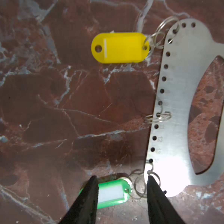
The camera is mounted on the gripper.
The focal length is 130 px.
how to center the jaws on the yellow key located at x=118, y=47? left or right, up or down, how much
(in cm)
Left: 0.2cm, up: 8.5cm.

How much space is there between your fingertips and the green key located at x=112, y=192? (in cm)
Approximately 2.9cm.

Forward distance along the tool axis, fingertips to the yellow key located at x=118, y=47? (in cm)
Approximately 5.6cm.

